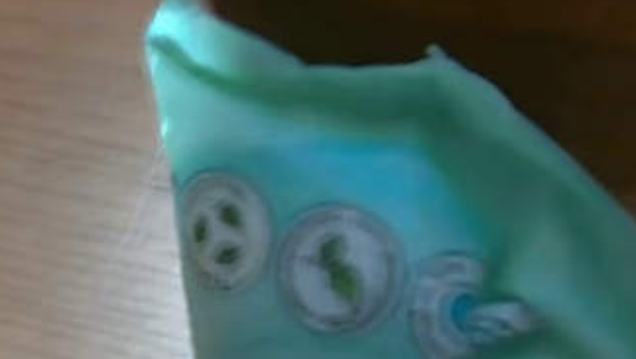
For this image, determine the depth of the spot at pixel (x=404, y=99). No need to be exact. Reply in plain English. The spot at pixel (x=404, y=99) lies at roughly 8 cm from the camera.
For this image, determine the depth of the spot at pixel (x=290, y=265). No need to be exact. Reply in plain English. The spot at pixel (x=290, y=265) lies at roughly 8 cm from the camera.
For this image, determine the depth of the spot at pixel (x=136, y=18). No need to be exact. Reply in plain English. The spot at pixel (x=136, y=18) lies at roughly 10 cm from the camera.
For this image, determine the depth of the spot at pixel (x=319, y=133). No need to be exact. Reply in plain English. The spot at pixel (x=319, y=133) lies at roughly 8 cm from the camera.
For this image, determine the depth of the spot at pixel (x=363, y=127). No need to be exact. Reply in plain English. The spot at pixel (x=363, y=127) lies at roughly 8 cm from the camera.
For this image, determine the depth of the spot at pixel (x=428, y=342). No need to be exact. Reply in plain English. The spot at pixel (x=428, y=342) lies at roughly 8 cm from the camera.
